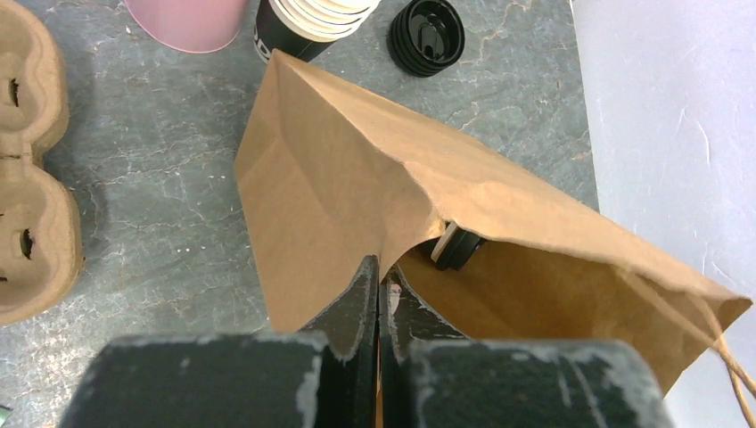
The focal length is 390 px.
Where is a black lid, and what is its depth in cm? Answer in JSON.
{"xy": [426, 31], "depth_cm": 48.4}
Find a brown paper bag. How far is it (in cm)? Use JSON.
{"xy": [357, 173], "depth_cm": 15.5}
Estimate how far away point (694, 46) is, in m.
0.62
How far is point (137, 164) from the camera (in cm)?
34.5
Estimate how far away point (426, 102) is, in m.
0.53
